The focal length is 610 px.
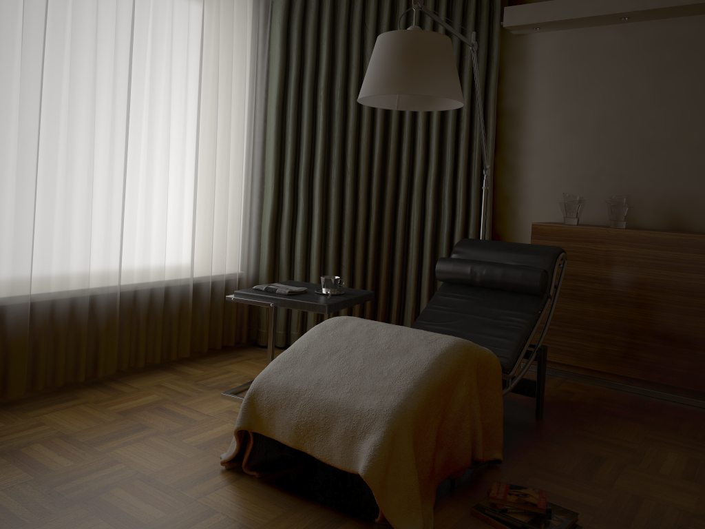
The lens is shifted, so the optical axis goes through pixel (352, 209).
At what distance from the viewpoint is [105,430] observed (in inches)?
97.6

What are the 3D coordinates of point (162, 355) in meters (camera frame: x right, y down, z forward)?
(-1.06, 0.81, 3.38)

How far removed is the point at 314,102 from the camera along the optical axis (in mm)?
3921

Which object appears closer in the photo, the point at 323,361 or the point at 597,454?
the point at 323,361

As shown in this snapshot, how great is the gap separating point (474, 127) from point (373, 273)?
3.89ft

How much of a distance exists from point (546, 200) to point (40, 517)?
3.32m

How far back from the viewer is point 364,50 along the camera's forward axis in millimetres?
3922

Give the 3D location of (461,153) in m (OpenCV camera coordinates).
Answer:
(0.72, -0.37, 4.04)

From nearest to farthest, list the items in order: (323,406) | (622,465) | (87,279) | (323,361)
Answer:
(323,406), (323,361), (622,465), (87,279)

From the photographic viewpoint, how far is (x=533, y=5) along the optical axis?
390cm

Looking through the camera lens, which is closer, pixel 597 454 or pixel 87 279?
pixel 597 454

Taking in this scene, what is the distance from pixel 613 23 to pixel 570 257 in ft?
4.97

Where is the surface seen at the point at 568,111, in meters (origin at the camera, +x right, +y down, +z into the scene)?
(1.42, -0.65, 4.00)

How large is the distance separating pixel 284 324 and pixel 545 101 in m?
2.27

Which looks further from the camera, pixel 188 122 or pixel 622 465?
pixel 188 122

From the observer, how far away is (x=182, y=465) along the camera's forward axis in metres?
2.21

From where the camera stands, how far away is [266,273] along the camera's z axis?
12.7 feet

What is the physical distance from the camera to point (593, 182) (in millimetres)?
3899

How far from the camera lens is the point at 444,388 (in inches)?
79.7

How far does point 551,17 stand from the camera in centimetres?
383

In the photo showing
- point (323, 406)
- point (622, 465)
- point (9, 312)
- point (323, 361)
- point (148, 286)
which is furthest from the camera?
point (148, 286)

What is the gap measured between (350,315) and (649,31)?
8.44ft

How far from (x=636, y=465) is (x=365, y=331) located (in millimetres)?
1217
